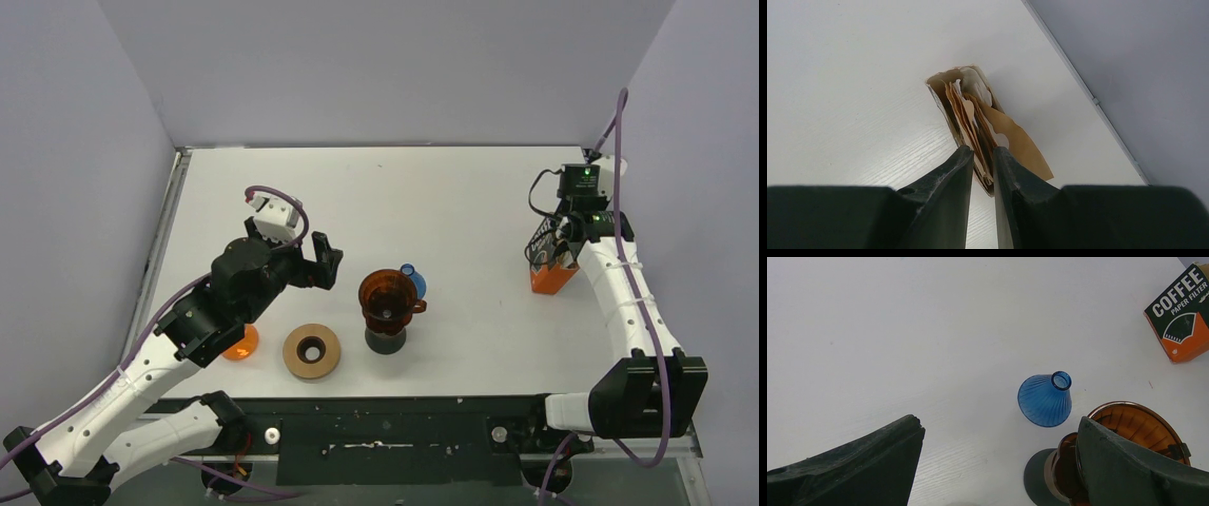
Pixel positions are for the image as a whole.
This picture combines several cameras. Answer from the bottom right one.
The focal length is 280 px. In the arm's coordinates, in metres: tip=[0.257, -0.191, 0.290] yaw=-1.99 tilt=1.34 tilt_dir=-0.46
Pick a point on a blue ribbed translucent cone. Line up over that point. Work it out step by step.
Blue ribbed translucent cone: at (1046, 400)
Going straight down, the gripper lands at: (969, 482)
Offset right in the image: about 0.106 m
Offset up in the image: about 0.119 m
Image right, in the arm's axes = (cos(yaw), sin(yaw)) = (cos(-1.99), sin(-1.99)) = (-0.407, -0.913)
Image up, in the arm's axes = (-sin(yaw), cos(yaw)) = (0.913, -0.407)
Move = offset right * image right + offset up * image up = 0.106 * (-0.407, -0.913) + 0.119 * (0.913, -0.407) = (0.066, -0.145) m
New position = tip + move = (0.257, -0.191) + (0.066, -0.145) = (0.323, -0.336) m
Distance to move = sqrt(0.066^2 + (-0.145)^2) = 0.159 m
Lined up before the move (within 0.02 m)? 0.159 >= 0.02, so no
